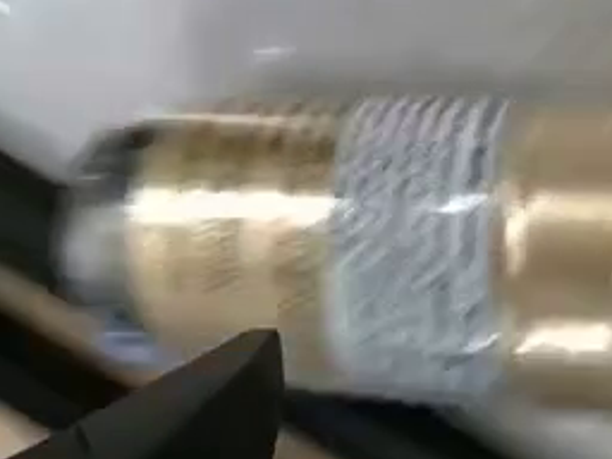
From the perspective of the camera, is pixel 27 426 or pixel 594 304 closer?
pixel 594 304

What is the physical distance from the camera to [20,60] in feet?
0.720

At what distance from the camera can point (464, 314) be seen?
0.124m

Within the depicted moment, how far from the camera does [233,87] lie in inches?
7.72

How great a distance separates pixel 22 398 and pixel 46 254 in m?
0.056

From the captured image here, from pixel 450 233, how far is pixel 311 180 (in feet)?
0.086

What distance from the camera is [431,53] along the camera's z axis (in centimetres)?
17.0

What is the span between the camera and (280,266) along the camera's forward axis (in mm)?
135

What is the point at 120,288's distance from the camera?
0.491ft

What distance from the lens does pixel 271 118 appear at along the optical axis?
14.5 cm

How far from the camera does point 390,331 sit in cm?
13.0

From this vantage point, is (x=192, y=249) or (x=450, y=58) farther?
(x=450, y=58)

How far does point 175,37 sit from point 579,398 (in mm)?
129

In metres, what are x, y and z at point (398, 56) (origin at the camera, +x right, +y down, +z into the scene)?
(0.021, -0.039, 0.174)

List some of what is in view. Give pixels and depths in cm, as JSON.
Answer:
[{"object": "tan-lidded jar", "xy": [378, 252], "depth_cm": 12.7}]

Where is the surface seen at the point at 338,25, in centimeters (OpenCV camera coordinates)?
(0.8, -4.6, 17.7)

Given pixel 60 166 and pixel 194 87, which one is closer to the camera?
pixel 194 87
